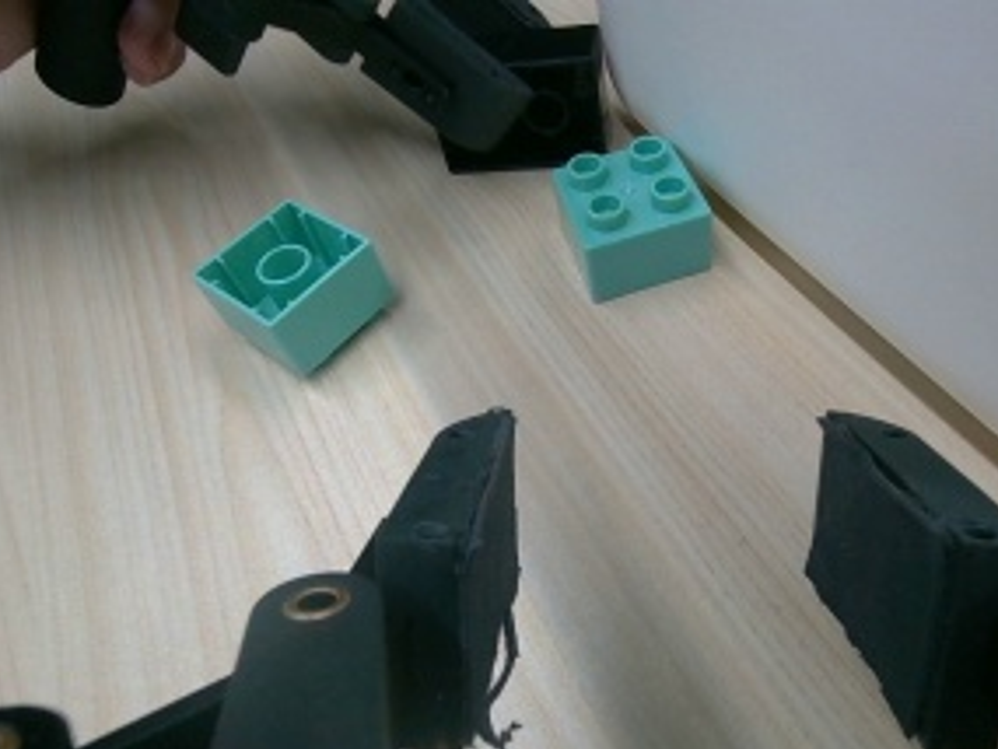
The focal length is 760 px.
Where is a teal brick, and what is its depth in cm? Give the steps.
Pixel: (635, 218)
Edges: (568, 236), (702, 194)
Apparent size = sqrt((702 - 568)^2 + (236 - 194)^2) = 140 px
Physical size ≈ 3.3 cm
Distance = focal length * physical size / apparent size = 760 * 3.3 / 140 = 17.9 cm
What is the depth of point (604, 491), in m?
0.161
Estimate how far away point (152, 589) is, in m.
0.159
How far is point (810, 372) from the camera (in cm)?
17.2
